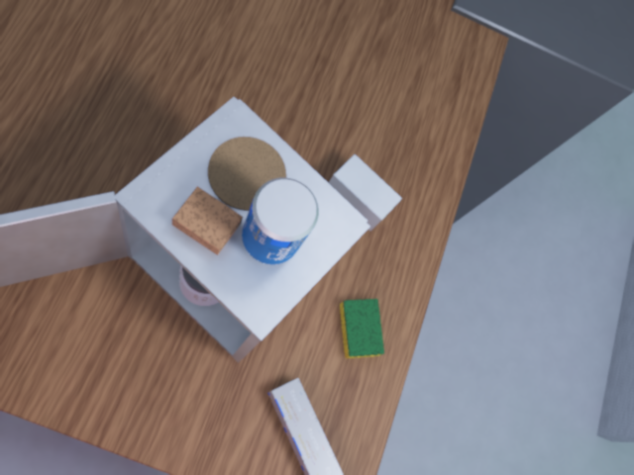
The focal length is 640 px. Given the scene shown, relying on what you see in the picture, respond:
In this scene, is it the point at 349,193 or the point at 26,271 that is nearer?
the point at 26,271

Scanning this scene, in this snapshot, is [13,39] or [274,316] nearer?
[274,316]

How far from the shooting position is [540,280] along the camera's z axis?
7.317 feet

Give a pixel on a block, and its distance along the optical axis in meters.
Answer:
(365, 190), 1.059 meters

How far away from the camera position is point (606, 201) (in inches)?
94.12

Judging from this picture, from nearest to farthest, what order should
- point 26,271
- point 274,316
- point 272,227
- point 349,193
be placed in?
point 272,227 → point 274,316 → point 26,271 → point 349,193

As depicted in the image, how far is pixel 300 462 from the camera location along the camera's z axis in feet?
3.162

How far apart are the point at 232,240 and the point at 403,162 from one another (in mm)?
485

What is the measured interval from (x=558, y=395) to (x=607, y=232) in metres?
0.651

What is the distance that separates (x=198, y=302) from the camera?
96.8 centimetres

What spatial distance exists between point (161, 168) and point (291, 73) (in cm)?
45.8

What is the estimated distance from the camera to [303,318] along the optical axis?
1040 millimetres

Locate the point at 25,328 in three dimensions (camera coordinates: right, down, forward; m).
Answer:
(-0.431, 0.134, 0.942)

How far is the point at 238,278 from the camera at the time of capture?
772mm

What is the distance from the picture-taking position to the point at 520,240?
2.258m

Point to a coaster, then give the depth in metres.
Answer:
[243,169], 0.809 metres

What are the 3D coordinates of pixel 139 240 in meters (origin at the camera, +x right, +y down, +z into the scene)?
(-0.265, 0.005, 0.952)

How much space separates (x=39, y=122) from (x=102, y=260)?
260 mm

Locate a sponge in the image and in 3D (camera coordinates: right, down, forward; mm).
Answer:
(362,328), at (73, 146, 1027)

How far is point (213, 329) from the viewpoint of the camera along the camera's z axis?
0.988m

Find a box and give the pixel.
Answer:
[207, 220]
